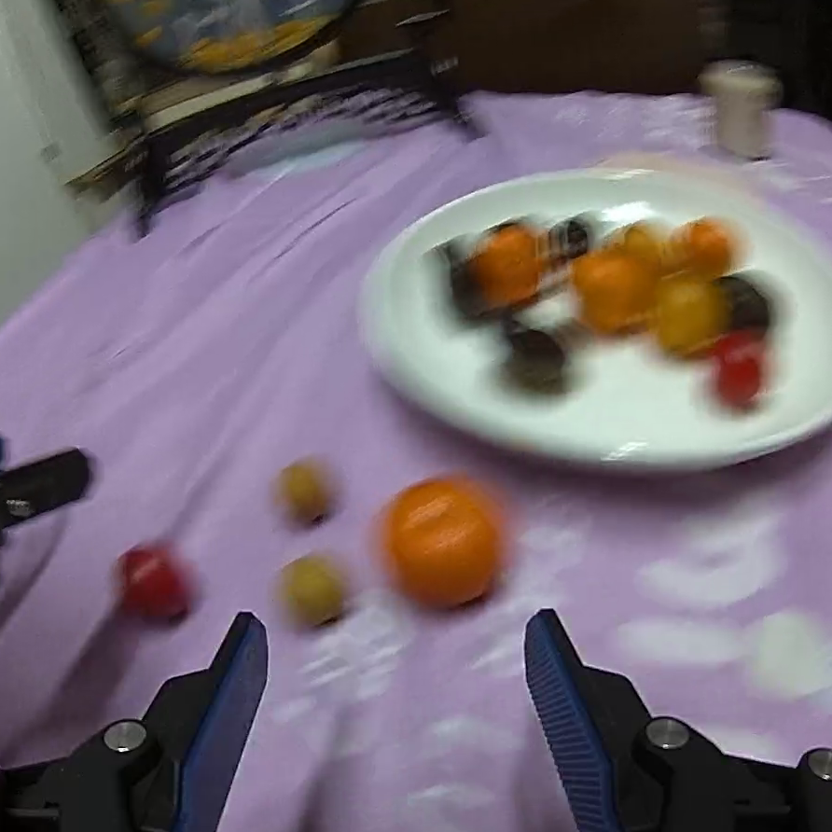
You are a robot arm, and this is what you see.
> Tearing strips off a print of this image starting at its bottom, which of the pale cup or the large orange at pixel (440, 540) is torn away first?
the large orange
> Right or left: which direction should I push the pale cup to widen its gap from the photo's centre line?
right
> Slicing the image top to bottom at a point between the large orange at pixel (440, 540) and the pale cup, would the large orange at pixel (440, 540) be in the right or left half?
left
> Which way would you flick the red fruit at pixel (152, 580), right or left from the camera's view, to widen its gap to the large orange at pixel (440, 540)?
left
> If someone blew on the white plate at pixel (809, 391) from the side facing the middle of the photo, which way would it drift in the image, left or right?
right
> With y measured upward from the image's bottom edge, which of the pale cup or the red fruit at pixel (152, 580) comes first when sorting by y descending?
the pale cup
